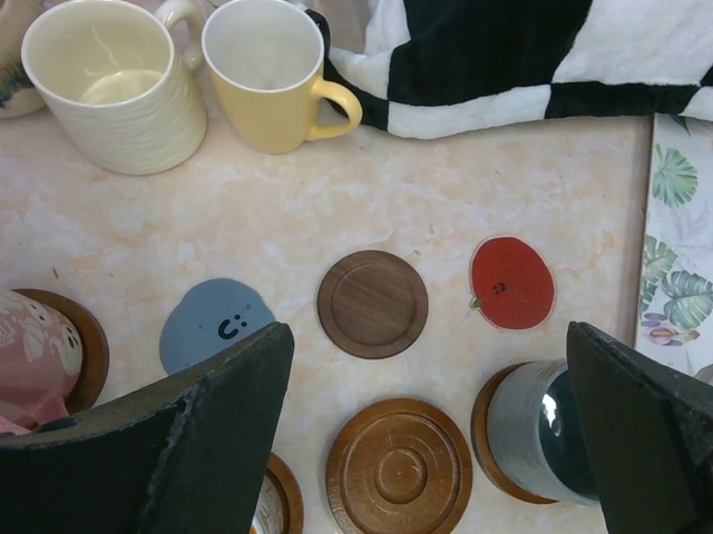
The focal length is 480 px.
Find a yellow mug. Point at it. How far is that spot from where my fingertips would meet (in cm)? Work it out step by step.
Where the fingertips would meet: at (427, 330), depth ≈ 14.9 cm
Yellow mug: at (264, 41), depth ≈ 35.8 cm
Forward = object depth - fingertip depth = 35.8 - 14.9 = 20.9 cm
Right of the fingertips ≈ -12.2 cm
Down from the fingertips ≈ -18.9 cm
Distance = sqrt(forward^2 + right^2 + down^2) = sqrt(20.9^2 + (-12.2)^2 + (-18.9)^2) = 30.7 cm
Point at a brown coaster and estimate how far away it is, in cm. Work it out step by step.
Position in the image: (398, 473)
Opposite edges: (328, 466), (470, 466)
Size in the image = 470 - 328 = 142 px
Real size ≈ 10.6 cm
Distance from the camera = focal length * real size / size in the image = 480 * 10.6 / 142 = 35.8 cm
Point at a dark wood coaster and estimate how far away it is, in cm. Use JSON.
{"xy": [504, 483], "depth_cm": 36.9}
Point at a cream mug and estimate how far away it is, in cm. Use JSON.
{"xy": [106, 67], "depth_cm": 37.4}
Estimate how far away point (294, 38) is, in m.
0.355
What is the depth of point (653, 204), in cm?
48.2
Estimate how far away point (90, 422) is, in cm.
7.3
